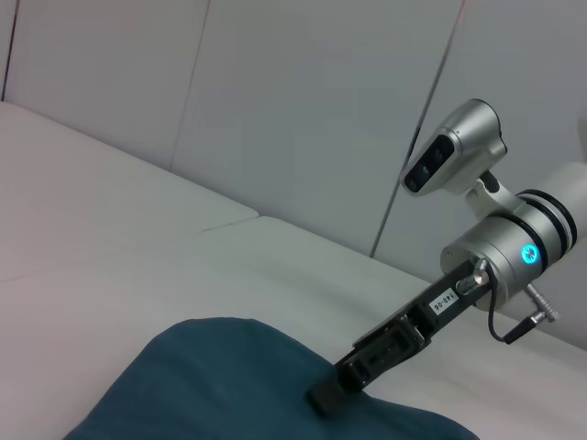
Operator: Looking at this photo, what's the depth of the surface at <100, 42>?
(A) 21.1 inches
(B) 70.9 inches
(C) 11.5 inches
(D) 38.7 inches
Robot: (D)
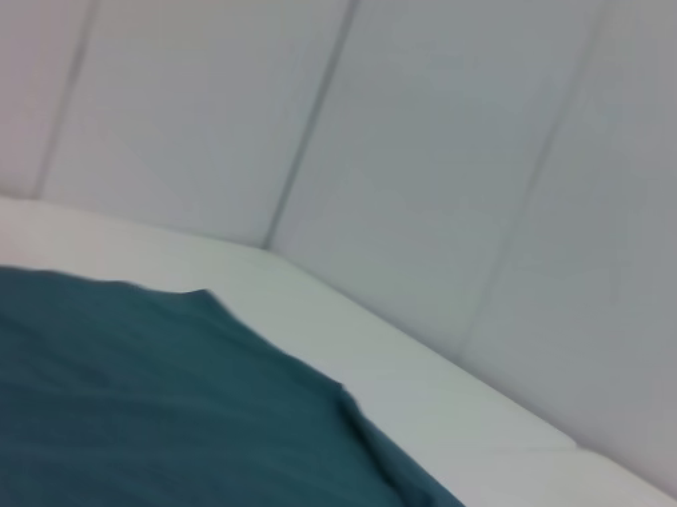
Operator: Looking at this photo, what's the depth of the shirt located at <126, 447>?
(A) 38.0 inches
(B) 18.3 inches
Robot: (B)
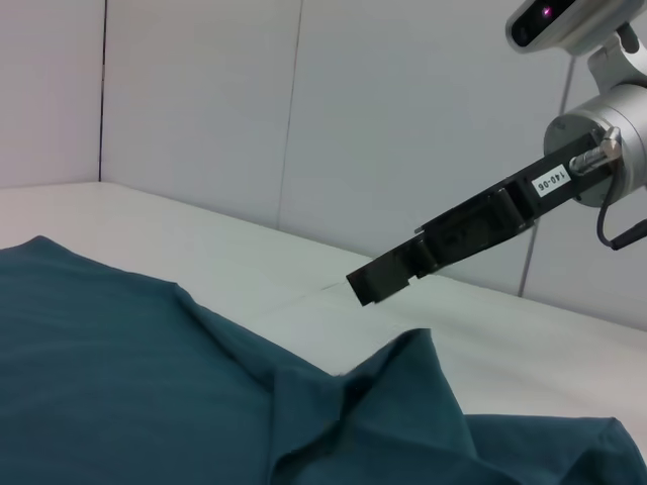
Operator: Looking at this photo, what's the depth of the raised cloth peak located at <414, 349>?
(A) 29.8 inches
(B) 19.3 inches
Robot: (B)
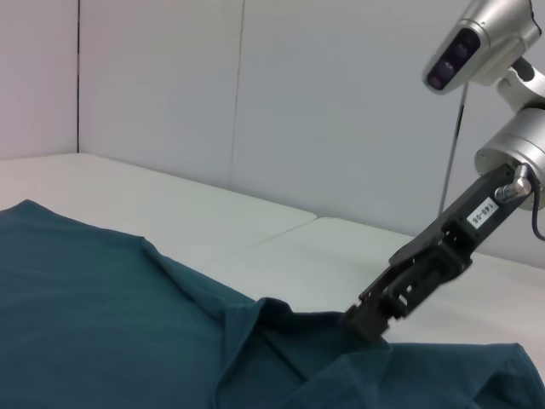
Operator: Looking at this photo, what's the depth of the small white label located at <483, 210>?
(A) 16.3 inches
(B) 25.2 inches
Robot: (A)
